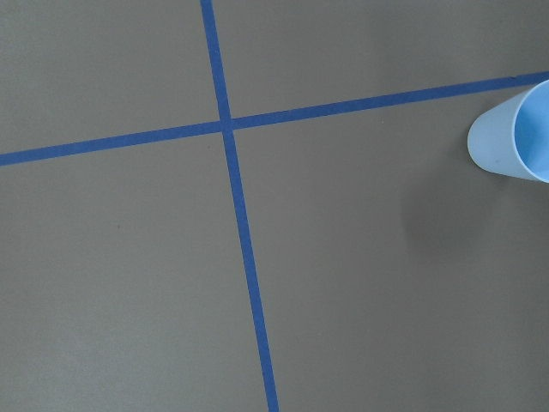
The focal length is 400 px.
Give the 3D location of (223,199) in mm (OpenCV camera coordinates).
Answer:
(-47, -7, 365)

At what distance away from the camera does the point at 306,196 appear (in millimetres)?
368

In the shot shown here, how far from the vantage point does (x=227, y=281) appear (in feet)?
1.22

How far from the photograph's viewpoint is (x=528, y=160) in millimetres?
358

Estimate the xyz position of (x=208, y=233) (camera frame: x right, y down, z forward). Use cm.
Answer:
(-6.1, 2.4, 36.7)

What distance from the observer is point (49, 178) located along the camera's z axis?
35.6 cm

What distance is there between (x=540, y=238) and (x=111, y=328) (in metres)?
0.42

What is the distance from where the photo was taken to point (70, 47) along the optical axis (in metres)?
0.35

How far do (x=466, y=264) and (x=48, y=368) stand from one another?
408mm

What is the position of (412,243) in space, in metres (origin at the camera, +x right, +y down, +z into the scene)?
(0.130, 0.034, 0.377)

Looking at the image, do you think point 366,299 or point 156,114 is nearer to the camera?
point 156,114

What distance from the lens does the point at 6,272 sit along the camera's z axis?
1.188 feet

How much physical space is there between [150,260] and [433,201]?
10.61 inches

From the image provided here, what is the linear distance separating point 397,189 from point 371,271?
3.21 inches

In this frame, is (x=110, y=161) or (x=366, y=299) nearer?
(x=110, y=161)

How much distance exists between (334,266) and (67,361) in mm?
267

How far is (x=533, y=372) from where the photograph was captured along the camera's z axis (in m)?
0.40

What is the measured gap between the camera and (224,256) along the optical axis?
370 mm

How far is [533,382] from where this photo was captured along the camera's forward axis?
0.40 meters
